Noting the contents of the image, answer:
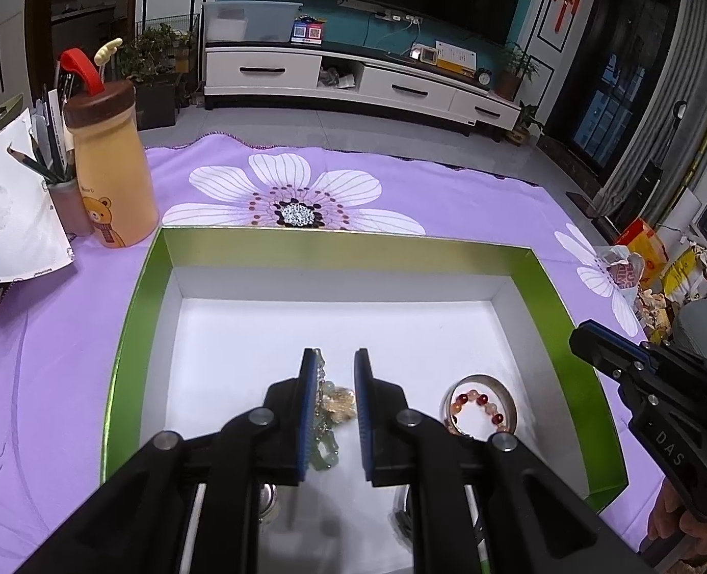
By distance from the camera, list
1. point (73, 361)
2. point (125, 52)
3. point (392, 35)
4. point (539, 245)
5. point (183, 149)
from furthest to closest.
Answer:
point (392, 35) → point (125, 52) → point (539, 245) → point (183, 149) → point (73, 361)

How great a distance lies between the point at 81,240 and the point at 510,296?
40.5 centimetres

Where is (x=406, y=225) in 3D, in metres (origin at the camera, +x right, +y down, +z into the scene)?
(0.057, -0.065, 0.329)

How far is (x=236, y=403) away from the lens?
6.96 inches

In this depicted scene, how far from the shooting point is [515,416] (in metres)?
0.201

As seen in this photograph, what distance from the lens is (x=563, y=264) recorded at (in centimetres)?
36.7

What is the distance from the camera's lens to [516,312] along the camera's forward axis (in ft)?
0.808

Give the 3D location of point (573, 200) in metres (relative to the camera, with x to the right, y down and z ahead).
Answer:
(1.550, -0.583, 1.738)

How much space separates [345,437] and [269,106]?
1746 millimetres

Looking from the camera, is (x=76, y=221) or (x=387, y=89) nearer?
(x=76, y=221)

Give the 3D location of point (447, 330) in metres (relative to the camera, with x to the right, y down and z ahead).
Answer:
(0.078, 0.036, 0.249)

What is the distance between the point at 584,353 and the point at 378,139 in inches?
60.88

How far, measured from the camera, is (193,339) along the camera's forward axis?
194 millimetres

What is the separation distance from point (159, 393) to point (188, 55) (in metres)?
1.830

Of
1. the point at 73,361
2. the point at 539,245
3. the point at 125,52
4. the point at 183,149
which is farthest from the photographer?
the point at 125,52

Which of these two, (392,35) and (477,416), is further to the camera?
(392,35)

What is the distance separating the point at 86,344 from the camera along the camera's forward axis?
6.47 inches

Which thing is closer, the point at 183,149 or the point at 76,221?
the point at 76,221

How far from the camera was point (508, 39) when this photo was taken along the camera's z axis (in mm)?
1509

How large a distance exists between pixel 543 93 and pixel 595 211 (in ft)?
3.577

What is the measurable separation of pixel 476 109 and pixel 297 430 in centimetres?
219.2

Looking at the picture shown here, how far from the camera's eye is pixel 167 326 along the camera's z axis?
175 millimetres

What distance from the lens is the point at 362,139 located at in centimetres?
143.6
